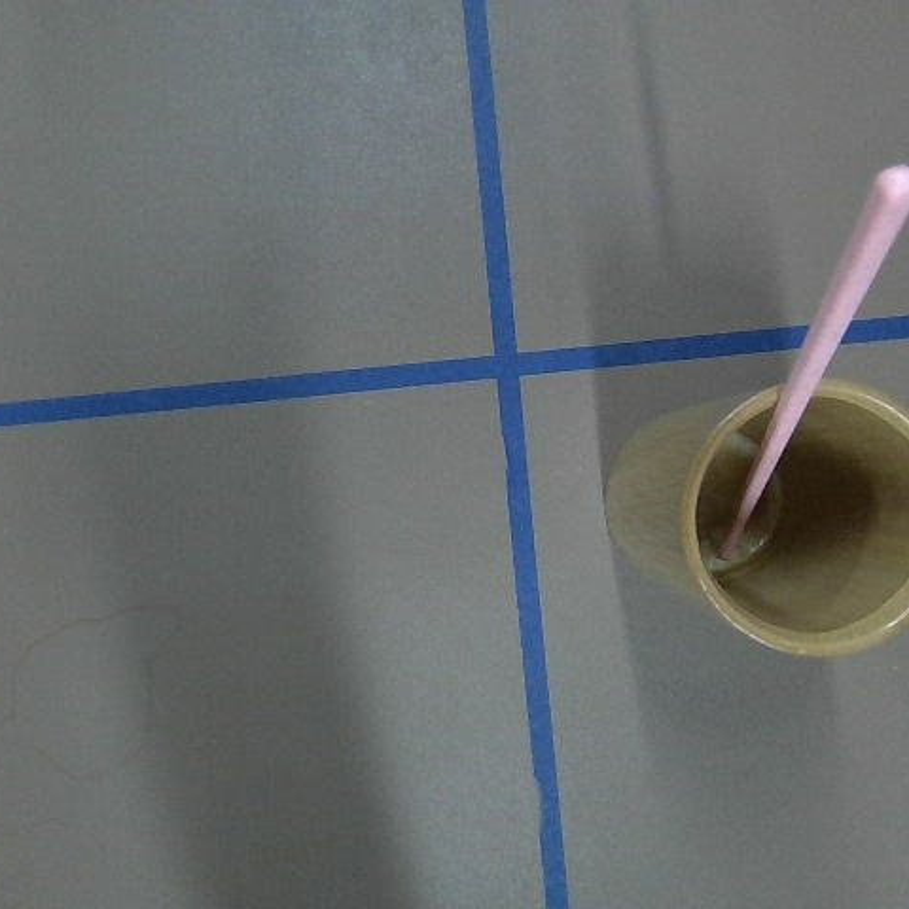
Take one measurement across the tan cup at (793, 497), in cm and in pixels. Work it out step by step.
Physical size ~ 7.9 cm
Edges: (721, 617), (861, 385)
Size in the image = sqrt((861 - 721)**2 + (617 - 385)**2) = 271 px
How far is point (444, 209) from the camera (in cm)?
38.2
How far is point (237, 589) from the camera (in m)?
0.382
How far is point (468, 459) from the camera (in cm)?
38.3
